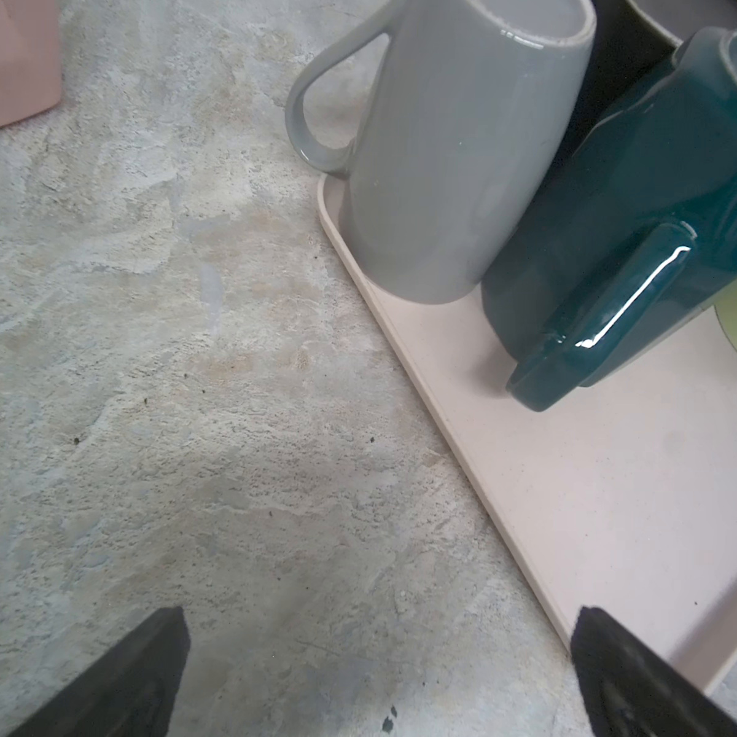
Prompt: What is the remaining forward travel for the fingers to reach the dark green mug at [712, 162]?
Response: The dark green mug at [712, 162]: 71 mm.

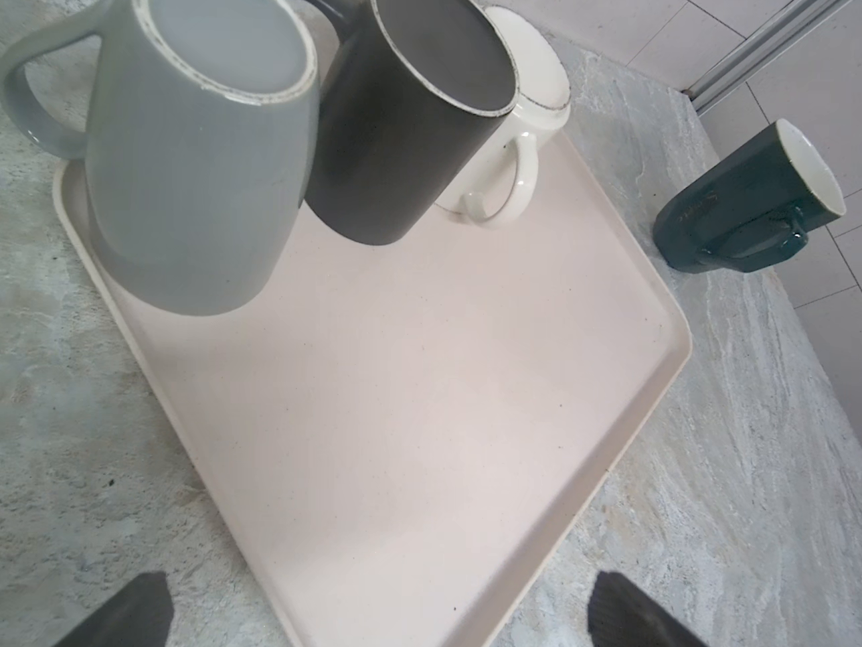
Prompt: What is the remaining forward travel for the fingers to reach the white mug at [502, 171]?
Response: The white mug at [502, 171]: 216 mm.

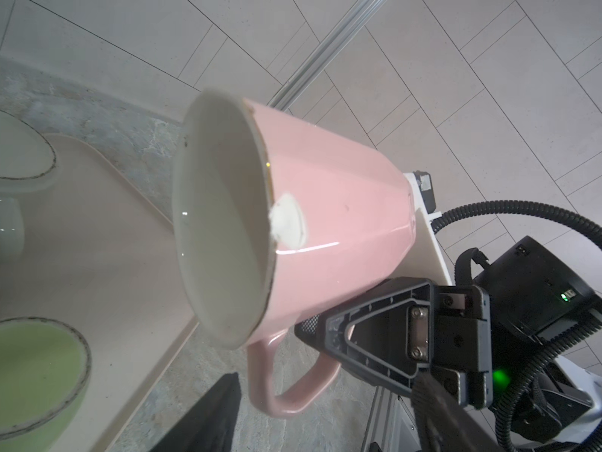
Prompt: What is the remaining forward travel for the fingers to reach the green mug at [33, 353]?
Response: The green mug at [33, 353]: 38 mm.

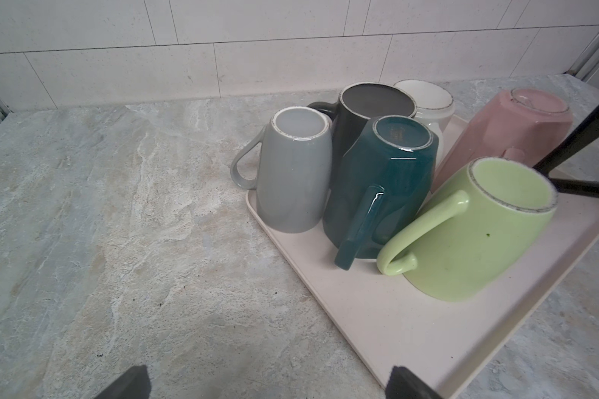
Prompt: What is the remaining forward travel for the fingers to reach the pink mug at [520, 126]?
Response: The pink mug at [520, 126]: 171 mm.

